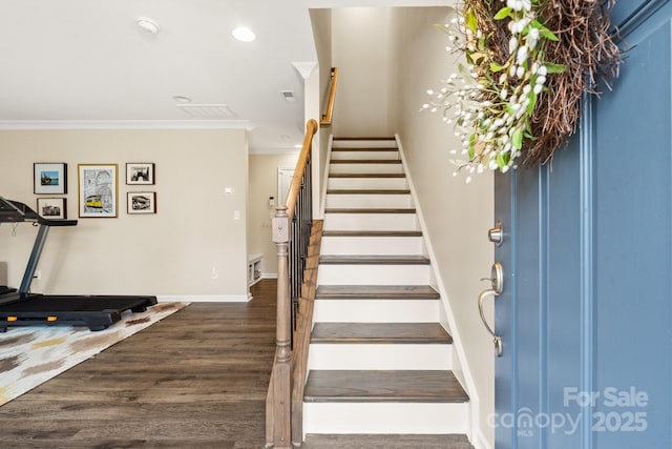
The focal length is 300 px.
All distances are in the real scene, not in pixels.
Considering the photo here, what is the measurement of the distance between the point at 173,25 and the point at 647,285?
2.75m

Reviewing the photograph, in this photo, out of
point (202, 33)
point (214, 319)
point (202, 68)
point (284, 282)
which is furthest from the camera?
point (214, 319)

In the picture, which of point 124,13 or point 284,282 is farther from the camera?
point 124,13

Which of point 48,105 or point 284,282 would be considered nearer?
point 284,282

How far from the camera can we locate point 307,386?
1.58m

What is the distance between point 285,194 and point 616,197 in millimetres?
5651

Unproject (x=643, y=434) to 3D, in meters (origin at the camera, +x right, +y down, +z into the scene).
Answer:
(0.50, 0.34, 0.49)

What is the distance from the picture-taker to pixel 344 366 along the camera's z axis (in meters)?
1.76

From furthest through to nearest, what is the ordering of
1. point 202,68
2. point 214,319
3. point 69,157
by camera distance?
point 69,157 → point 214,319 → point 202,68

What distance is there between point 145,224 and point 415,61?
4111mm

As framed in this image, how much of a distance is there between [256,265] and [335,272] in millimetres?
3761

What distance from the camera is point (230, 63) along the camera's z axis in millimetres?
2643

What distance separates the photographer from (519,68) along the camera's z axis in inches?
21.1

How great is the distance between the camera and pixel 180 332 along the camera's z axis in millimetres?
3086

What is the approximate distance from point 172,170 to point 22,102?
5.48 feet

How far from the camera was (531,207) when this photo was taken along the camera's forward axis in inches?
29.9

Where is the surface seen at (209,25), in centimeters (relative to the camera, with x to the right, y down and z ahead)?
(-89, -140, 211)

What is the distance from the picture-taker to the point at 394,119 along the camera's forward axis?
453cm

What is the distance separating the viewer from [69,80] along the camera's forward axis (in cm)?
293

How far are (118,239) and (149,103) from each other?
2.02 m

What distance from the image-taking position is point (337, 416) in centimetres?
151

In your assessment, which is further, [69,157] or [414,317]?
[69,157]

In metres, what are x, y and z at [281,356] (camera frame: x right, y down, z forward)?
(-0.27, 0.65, 1.47)
